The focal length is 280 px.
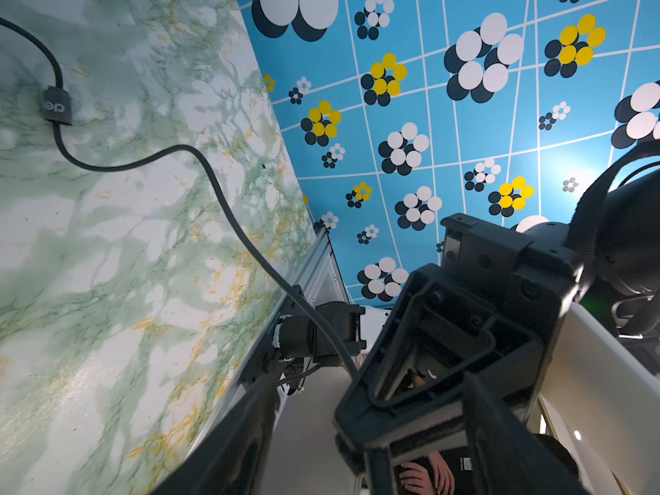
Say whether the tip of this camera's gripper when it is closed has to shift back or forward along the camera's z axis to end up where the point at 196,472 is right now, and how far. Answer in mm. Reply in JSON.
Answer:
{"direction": "back", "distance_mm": 33}

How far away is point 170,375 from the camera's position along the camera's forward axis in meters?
0.319

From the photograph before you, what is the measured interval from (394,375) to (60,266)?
272 millimetres

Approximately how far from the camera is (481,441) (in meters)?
0.079

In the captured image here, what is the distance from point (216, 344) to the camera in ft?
1.247

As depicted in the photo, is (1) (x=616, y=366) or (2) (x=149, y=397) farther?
(2) (x=149, y=397)

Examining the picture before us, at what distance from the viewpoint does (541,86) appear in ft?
1.587

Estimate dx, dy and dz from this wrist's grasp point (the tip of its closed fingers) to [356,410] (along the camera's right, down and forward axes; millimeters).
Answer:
(-2, 10, 6)

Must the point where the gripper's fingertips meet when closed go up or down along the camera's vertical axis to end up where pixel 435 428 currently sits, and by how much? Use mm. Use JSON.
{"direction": "down", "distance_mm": 18}

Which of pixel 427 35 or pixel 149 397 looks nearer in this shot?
pixel 149 397

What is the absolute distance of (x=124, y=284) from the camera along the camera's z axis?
0.944 feet

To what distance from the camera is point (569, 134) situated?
50.6 cm

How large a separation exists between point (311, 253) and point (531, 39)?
59.1cm

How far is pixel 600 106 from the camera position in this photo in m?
0.470

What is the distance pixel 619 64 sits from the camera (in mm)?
435

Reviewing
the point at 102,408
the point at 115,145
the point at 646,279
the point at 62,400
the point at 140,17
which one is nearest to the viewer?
the point at 646,279

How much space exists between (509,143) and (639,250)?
20.45 inches

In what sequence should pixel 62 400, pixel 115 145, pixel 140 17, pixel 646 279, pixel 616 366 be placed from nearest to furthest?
1. pixel 616 366
2. pixel 646 279
3. pixel 62 400
4. pixel 115 145
5. pixel 140 17

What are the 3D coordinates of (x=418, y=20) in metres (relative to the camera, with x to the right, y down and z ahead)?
(0.170, -0.408, 0.495)

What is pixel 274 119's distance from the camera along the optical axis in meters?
0.582

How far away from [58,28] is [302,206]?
1.424 ft

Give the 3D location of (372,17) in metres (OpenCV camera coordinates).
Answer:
(0.084, -0.420, 0.513)

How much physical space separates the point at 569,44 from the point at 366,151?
0.425m

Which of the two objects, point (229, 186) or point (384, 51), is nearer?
point (229, 186)

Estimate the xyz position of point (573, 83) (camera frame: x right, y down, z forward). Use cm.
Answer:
(47.1, -29.8, 46.6)

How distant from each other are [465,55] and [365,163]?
0.284 meters

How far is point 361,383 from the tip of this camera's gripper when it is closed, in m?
0.015
